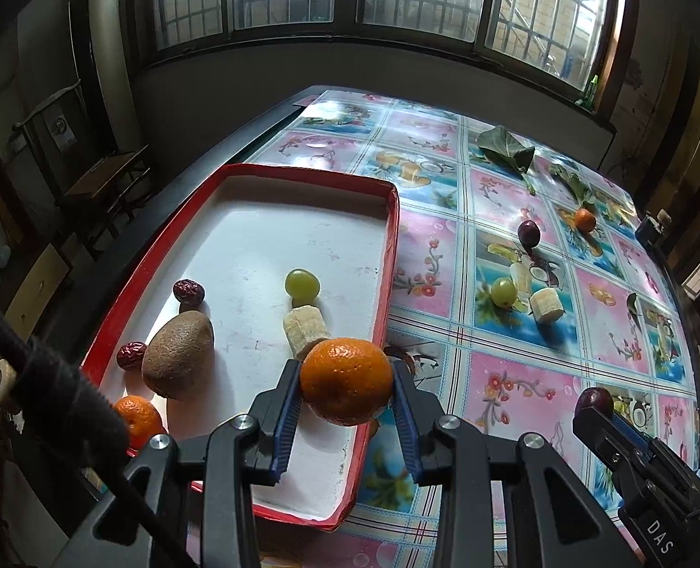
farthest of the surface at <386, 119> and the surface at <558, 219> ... the surface at <386, 119>
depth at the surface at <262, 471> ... 6.2 cm
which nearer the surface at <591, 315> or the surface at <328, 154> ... the surface at <591, 315>
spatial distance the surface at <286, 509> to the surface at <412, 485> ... 7.9 cm
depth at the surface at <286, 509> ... 12.9 cm
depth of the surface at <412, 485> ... 14.4 cm
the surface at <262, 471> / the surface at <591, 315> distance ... 33.5 cm
